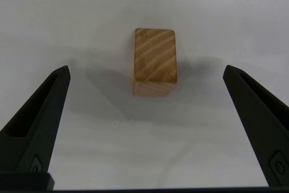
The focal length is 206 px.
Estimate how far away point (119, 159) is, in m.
0.18
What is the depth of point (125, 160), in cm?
18.2
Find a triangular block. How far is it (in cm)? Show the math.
Location: (154, 61)
Endpoints: (133, 61), (176, 63)
Apparent size = √((176 - 133)² + (63 - 61)²) = 43 px
Real size ≈ 2.5 cm
Depth = focal length × real size / apparent size = 206 × 2.5 / 43 = 12.0 cm
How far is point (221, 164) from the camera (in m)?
0.18
